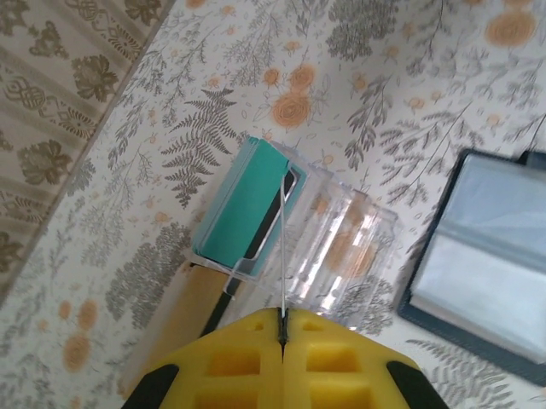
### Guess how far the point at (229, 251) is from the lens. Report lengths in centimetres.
I'd estimate 23.2 cm.

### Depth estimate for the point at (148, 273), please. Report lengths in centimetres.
About 37.2 cm.

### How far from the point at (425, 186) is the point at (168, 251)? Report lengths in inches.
Around 10.8 in, point to point.

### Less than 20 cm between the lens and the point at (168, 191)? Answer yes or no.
No

